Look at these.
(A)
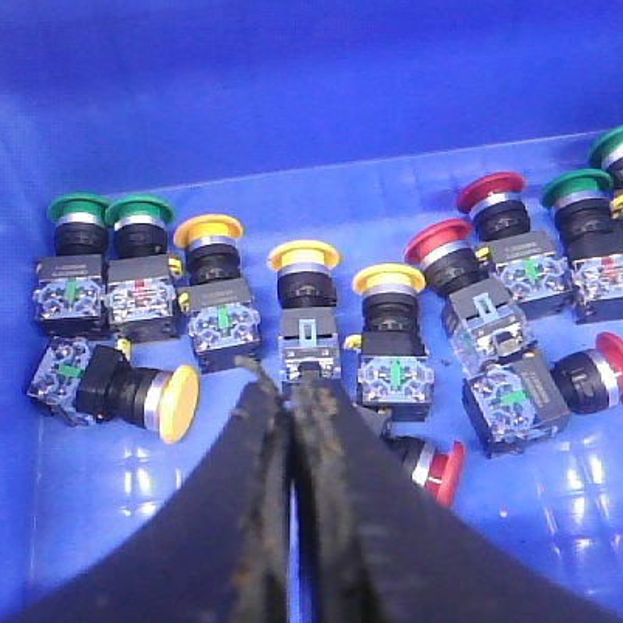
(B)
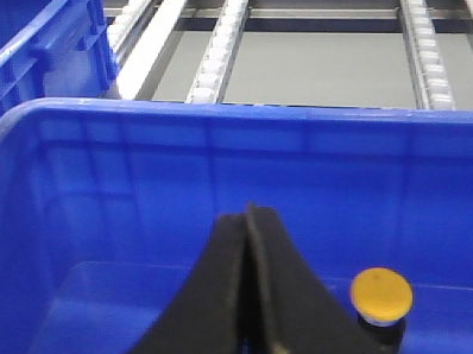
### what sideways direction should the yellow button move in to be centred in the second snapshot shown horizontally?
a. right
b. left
b

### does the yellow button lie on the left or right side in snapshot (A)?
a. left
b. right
a

